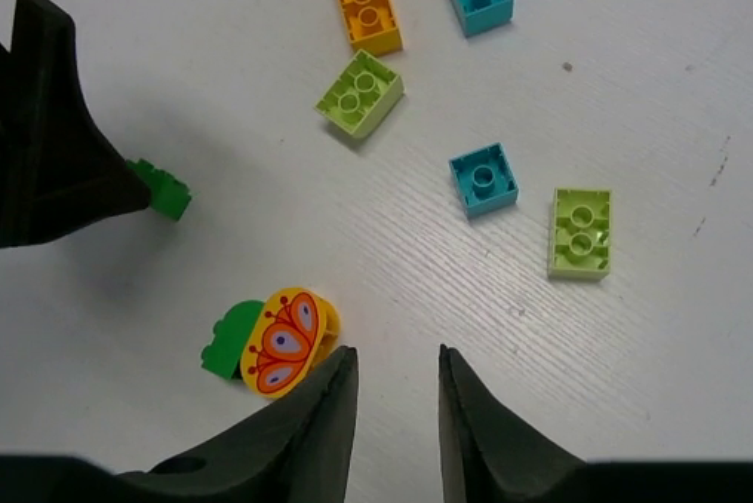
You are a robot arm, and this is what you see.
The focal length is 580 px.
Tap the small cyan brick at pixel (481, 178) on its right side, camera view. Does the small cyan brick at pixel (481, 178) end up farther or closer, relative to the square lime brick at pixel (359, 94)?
closer
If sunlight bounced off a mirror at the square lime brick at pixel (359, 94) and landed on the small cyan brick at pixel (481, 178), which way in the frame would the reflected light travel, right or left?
right
